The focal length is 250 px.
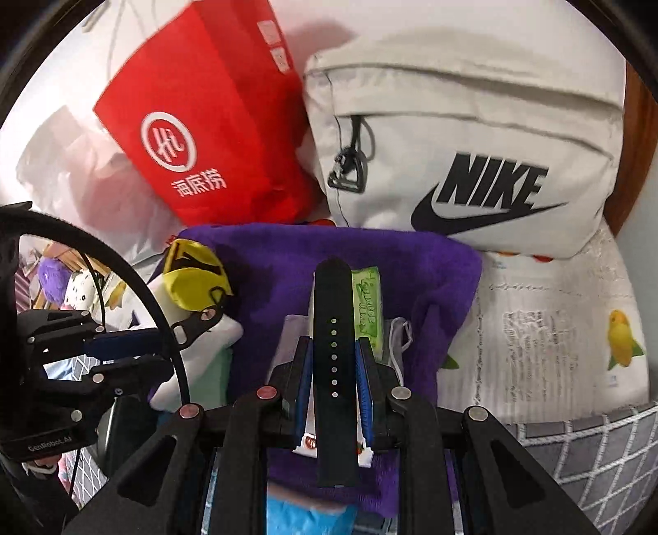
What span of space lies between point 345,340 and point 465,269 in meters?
0.11

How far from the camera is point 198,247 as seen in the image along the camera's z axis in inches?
10.01

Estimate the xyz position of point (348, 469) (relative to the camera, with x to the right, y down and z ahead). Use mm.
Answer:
(6, 87, 93)

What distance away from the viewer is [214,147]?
0.667ft

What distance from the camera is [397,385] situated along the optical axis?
0.09 meters

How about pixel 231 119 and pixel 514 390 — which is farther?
pixel 231 119

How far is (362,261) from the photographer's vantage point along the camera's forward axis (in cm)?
22.3

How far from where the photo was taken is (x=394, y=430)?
6.8 centimetres

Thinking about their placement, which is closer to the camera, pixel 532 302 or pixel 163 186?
pixel 532 302

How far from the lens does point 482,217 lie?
17.4 centimetres

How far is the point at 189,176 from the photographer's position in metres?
0.24

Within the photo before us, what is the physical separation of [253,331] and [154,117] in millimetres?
250

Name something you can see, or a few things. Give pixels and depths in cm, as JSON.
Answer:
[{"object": "purple towel", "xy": [280, 263], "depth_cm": 26.1}, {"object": "black watch strap", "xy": [333, 329], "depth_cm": 12.5}, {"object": "beige bag", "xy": [473, 156], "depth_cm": 14.8}]

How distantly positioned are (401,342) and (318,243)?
11.8 centimetres

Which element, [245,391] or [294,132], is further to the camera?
[294,132]

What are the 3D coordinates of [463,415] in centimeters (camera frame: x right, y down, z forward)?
(4.2, 4.4, 6.7)

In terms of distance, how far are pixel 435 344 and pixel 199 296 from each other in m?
0.20

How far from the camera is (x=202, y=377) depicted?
0.19 meters
